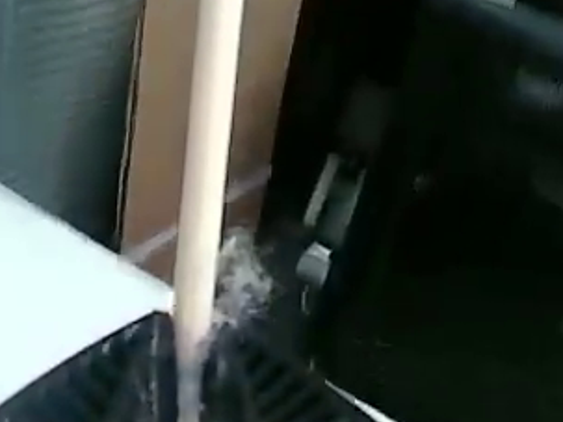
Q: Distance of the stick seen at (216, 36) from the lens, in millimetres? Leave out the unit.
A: 129
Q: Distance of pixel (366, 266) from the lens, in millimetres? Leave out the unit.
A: 643
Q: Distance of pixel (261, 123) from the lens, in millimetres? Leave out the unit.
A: 1550
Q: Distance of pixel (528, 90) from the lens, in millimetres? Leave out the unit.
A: 497
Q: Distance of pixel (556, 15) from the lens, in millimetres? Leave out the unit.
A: 1145
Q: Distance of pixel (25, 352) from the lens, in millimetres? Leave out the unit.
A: 408
